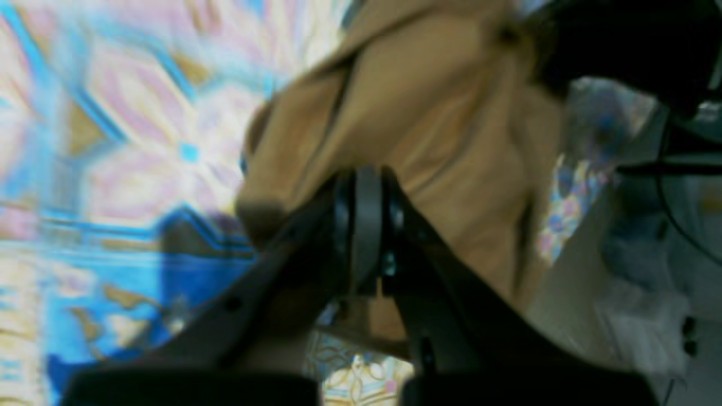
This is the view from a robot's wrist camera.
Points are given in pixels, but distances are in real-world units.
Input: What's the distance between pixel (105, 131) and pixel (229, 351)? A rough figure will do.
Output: about 12 cm
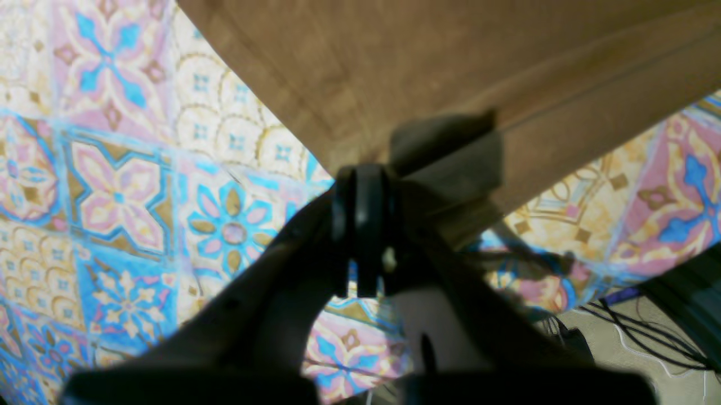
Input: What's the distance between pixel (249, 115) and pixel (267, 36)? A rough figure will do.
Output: about 5 cm
